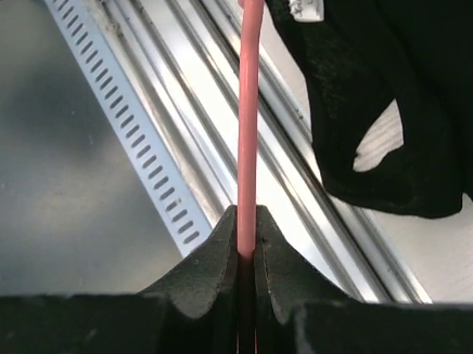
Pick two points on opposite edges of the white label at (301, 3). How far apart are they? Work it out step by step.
Physical size ≈ 2.2 cm
Edge pixels: (288, 4), (323, 2)
Apparent size = √((323 − 288)² + (4 − 2)²) = 35 px
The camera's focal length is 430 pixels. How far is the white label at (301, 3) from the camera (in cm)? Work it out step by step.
Distance from the camera = focal length × physical size ÷ apparent size = 430 × 2.2 ÷ 35 = 27.0 cm
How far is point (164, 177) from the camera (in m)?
0.37
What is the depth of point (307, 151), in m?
0.32
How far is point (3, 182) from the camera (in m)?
0.46
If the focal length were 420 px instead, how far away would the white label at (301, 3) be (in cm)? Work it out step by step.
Distance from the camera = focal length × physical size ÷ apparent size = 420 × 2.2 ÷ 35 = 26.4 cm
